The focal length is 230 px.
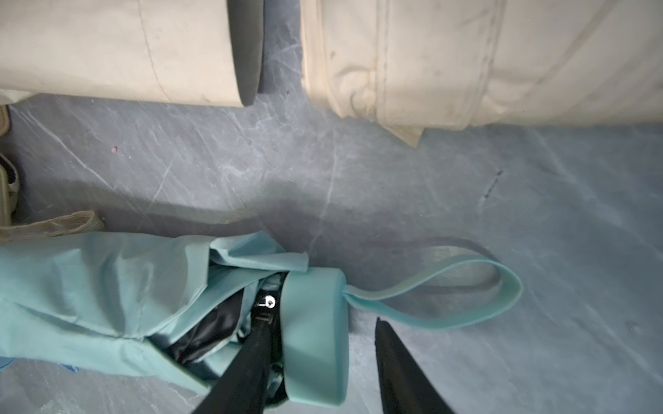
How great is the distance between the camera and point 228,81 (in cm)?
9.7

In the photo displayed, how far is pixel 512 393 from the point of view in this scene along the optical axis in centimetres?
11.3

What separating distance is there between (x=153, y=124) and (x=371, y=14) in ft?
0.450

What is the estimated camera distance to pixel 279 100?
120mm

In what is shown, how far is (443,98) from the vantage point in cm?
7.1

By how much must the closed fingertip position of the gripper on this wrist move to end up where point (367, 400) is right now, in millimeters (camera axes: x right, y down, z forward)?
(23, 52, 35)

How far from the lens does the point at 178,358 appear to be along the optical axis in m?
0.092

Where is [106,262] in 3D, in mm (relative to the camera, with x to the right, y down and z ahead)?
(-103, 26, 110)

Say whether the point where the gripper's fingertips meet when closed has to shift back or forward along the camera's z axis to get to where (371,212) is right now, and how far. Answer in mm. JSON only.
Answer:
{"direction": "forward", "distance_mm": 22}

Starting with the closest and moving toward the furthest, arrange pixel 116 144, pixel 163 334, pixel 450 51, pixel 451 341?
pixel 450 51, pixel 163 334, pixel 451 341, pixel 116 144

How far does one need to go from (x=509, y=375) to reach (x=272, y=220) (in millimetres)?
138

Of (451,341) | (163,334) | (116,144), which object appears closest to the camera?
(163,334)

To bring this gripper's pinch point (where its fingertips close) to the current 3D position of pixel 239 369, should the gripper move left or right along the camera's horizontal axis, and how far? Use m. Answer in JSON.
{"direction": "left", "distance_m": 0.026}

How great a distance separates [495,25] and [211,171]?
13.5 cm

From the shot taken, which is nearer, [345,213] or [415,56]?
[415,56]

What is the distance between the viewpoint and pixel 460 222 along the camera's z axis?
0.109m

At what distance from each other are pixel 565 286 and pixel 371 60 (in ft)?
0.404

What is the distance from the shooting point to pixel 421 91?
71 millimetres

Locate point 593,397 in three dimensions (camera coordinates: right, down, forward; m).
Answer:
(0.122, 0.082, 0.105)

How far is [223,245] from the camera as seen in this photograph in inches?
3.66

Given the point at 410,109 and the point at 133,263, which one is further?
the point at 133,263

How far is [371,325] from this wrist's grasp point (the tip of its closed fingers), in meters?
0.039

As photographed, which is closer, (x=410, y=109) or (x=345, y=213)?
(x=410, y=109)

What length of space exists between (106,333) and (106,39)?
113 mm

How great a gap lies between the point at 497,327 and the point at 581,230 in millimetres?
53

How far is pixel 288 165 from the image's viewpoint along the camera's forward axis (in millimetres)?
124

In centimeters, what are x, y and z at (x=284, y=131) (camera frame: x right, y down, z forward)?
(-2.2, -3.5, 12.2)
